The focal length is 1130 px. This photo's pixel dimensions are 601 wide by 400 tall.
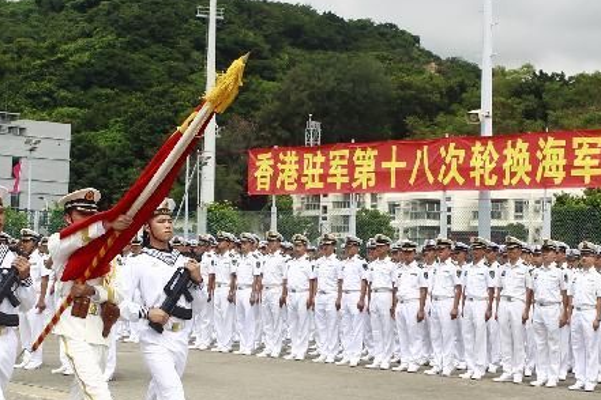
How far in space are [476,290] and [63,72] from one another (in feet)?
213

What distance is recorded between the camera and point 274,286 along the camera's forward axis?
19.0 m

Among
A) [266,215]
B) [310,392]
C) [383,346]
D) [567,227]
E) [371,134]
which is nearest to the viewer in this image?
[310,392]

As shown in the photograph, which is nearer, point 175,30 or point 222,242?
point 222,242

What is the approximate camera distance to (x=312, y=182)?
73.3 ft

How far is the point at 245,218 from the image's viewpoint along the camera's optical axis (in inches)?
1039

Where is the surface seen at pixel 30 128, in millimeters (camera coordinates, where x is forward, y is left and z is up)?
(70375, 16400, 4364)

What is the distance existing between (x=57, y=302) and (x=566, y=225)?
13.8 meters

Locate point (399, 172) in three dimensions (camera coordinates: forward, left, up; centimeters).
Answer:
(2083, -185, 52)

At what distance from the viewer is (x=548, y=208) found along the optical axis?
59.8 ft

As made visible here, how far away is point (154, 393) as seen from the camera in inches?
321

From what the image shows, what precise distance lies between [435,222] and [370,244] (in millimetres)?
5130

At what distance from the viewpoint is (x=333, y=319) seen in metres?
18.1

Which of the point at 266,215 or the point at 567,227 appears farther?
the point at 266,215

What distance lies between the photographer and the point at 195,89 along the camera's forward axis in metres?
71.2

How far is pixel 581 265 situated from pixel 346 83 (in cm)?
5367

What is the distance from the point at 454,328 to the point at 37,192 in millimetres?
59775

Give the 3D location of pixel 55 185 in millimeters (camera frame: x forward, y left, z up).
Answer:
(73362, 15572, 908)

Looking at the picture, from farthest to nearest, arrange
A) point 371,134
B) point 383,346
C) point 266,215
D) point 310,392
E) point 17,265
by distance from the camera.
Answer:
point 371,134
point 266,215
point 383,346
point 310,392
point 17,265

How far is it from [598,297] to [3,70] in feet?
228

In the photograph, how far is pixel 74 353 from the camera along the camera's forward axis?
785 cm

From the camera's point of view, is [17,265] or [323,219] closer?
[17,265]

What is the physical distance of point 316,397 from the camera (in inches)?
525
